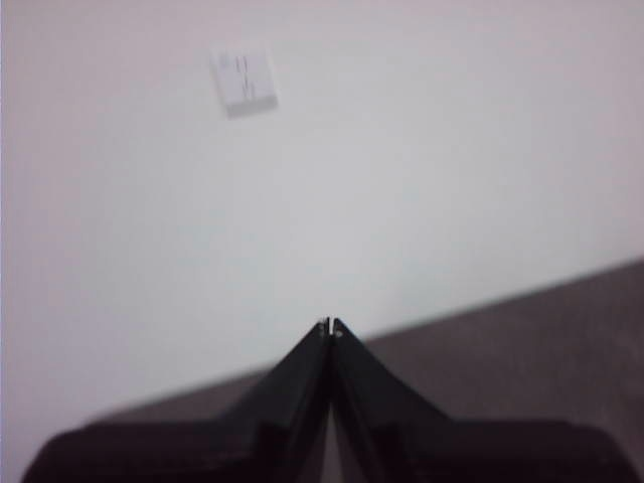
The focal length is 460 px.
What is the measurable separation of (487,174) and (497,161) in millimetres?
29

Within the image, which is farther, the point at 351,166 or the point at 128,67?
the point at 351,166

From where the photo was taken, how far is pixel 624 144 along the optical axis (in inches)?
34.12

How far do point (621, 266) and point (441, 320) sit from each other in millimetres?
399

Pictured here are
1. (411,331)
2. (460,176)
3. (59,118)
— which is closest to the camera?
(59,118)

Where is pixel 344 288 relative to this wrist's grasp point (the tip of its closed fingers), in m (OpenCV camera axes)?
(0.028, 0.057, 0.690)

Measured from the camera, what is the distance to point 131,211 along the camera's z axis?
2.293ft

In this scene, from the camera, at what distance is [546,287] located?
91.8cm

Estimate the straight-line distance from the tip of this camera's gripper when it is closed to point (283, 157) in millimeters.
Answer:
620

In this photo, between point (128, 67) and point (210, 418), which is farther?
point (210, 418)

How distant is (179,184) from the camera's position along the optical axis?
0.703m

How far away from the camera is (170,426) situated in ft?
0.189

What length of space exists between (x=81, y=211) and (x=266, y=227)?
10.83 inches

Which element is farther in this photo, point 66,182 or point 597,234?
point 597,234

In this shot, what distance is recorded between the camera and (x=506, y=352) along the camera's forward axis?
72.5 centimetres

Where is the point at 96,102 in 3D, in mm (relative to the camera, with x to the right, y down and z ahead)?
(-330, -199, 651)

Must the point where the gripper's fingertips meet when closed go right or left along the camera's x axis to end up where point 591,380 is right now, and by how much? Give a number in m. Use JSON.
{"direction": "right", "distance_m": 0.352}

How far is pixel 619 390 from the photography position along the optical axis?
0.588 m

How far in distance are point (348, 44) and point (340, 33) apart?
0.065 ft

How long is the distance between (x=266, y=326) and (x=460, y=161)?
44.9 cm

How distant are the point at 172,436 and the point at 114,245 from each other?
2.375ft

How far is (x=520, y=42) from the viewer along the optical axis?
76.2 centimetres

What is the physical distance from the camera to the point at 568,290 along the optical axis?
0.893 meters

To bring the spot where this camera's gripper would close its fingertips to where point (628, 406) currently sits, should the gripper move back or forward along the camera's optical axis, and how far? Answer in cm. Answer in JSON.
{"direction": "forward", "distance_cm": 42.6}

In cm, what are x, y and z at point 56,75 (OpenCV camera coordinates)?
(-37.5, -22.9, 63.2)

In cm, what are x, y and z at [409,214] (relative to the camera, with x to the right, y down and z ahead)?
(14.1, -4.8, 80.9)

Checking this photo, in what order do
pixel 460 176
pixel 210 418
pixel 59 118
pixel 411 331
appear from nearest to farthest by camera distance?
pixel 59 118, pixel 210 418, pixel 460 176, pixel 411 331
